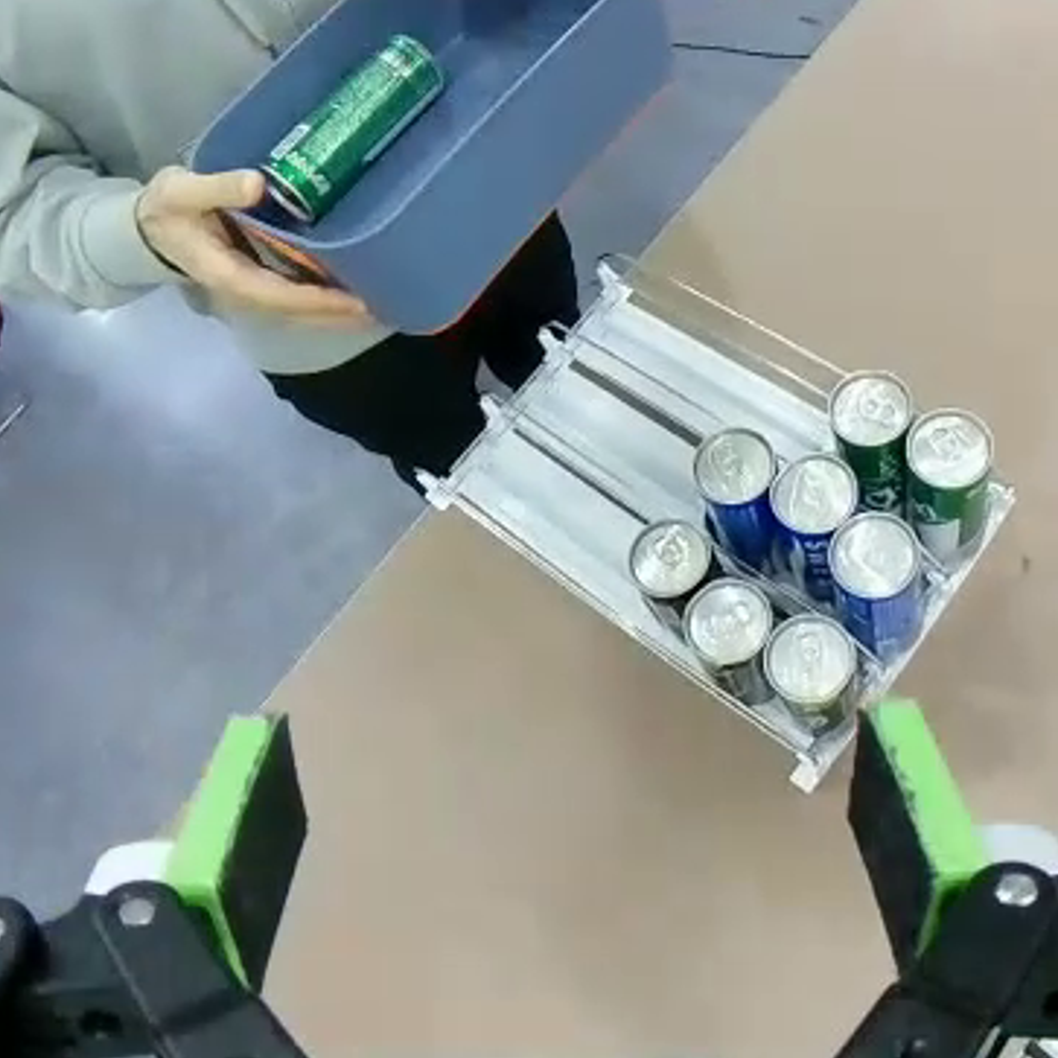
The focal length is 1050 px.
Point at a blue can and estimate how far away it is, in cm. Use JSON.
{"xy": [875, 546], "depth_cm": 57.2}
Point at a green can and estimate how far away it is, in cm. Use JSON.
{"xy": [319, 161], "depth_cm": 62.4}
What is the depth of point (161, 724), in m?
1.82
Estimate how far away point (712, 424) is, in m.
0.80
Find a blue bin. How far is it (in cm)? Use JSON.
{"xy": [552, 74], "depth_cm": 54.5}
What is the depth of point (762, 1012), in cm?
58.5
